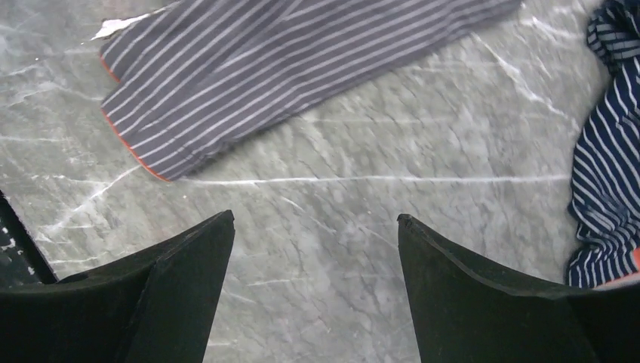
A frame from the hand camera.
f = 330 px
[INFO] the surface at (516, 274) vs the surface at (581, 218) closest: the surface at (516, 274)
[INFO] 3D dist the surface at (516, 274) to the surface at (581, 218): 8 inches
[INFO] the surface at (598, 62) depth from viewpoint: 9 inches
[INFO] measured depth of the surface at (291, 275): 9 inches
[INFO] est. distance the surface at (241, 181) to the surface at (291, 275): 3 inches
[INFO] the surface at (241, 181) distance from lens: 9 inches
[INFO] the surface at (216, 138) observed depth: 7 inches
